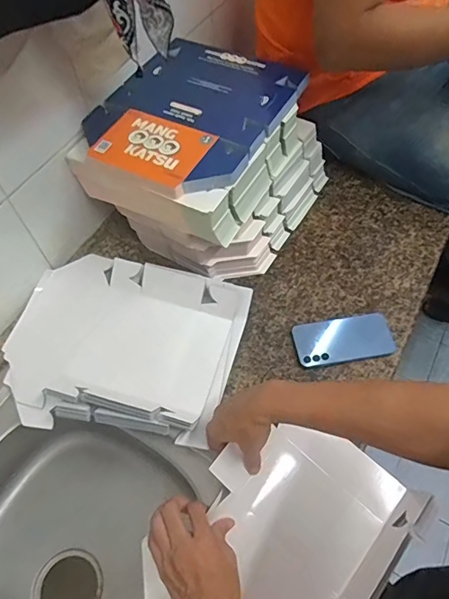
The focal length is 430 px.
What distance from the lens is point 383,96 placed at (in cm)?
78.4

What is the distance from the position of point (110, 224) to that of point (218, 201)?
31.5cm

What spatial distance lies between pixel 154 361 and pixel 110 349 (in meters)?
0.08

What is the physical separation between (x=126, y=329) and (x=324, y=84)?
57.1 cm

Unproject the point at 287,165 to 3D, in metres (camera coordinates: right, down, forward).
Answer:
(0.116, -0.246, 0.802)

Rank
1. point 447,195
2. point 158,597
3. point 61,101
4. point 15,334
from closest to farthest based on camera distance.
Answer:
point 158,597, point 61,101, point 15,334, point 447,195

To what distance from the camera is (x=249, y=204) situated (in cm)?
74.2

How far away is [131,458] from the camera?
2.510 ft

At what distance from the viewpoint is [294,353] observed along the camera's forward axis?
2.350ft

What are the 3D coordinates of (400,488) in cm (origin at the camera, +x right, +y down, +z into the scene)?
(24.7, 26.6, 61.1)

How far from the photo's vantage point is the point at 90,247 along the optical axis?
2.814 ft

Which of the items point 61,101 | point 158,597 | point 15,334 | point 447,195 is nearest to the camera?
point 158,597

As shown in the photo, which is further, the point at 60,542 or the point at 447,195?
the point at 447,195

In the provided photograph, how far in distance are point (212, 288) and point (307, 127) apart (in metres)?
0.37

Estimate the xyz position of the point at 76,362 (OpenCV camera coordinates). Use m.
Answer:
(-0.240, 0.102, 0.706)

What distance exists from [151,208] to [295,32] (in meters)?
0.41

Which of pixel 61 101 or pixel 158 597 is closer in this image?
pixel 158 597

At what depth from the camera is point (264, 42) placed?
847 millimetres

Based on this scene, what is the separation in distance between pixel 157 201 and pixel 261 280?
0.791 ft

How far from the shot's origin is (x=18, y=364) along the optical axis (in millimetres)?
716

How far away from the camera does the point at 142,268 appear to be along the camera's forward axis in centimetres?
76.5

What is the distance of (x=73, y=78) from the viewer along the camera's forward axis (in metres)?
0.67
